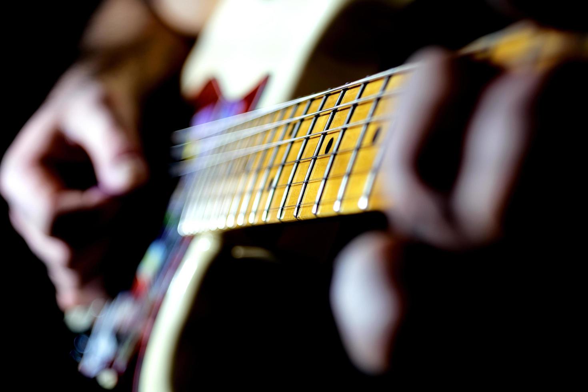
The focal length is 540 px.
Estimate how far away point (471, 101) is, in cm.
12.8
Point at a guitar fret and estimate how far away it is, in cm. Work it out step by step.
Position in the image: (355, 151)
Opposite edges: (334, 210), (387, 76)
Size in the image = sqrt((387 - 334)^2 + (210 - 76)^2) = 144 px
Actual size ≈ 4.6 cm
Distance from the camera = focal length * actual size / size in the image = 540 * 4.6 / 144 = 17.2 cm
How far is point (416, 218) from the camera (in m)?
0.132
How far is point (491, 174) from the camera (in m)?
0.119
